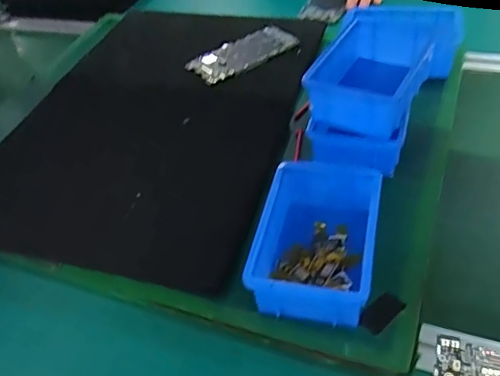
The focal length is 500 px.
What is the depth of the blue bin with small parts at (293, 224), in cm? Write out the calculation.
Opposite edges: (323, 163), (301, 319)
Actual span: about 14.1 cm
Span in the image = sqrt((323 - 301)^2 + (319 - 163)^2) = 158 px
Distance = focal length * actual span / span in the image = 500 * 14.1 / 158 = 44.6 cm
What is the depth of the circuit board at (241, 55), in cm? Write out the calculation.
Opposite edges: (195, 73), (291, 34)
Actual span: about 15.0 cm
Span in the image = sqrt((291 - 195)^2 + (73 - 34)^2) = 104 px
Distance = focal length * actual span / span in the image = 500 * 15.0 / 104 = 72.1 cm
